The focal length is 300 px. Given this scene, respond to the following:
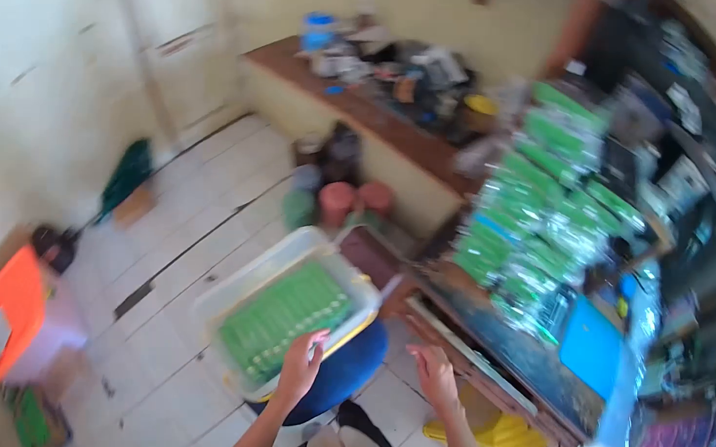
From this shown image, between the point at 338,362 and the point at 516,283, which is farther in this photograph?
the point at 338,362

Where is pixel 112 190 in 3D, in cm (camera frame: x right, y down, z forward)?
(-126.1, -17.1, 115.6)

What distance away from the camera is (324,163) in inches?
57.51

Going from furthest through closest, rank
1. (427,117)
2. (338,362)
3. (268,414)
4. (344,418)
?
(344,418) > (427,117) > (338,362) > (268,414)

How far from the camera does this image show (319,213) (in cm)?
137.2

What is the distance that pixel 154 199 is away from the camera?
4.420 feet

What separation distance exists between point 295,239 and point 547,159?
54.5 cm

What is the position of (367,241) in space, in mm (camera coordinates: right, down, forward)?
(33, 61, 1012)

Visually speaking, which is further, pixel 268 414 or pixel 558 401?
pixel 558 401

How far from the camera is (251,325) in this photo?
0.68 meters

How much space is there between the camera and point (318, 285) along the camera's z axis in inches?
28.73

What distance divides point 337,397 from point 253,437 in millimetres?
403

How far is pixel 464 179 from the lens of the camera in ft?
2.44

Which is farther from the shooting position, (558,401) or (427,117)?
(427,117)

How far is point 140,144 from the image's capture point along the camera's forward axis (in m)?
1.25

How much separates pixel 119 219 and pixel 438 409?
161.2 cm

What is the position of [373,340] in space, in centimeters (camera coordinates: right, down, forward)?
(4.4, 30.8, 75.0)

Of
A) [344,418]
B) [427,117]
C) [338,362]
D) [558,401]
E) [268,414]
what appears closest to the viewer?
[268,414]

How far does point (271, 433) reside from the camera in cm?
36.9

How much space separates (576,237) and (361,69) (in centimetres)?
74.3

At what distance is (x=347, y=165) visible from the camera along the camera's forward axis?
1.43m

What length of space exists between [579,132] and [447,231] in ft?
1.33

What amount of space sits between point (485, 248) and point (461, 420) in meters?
0.31
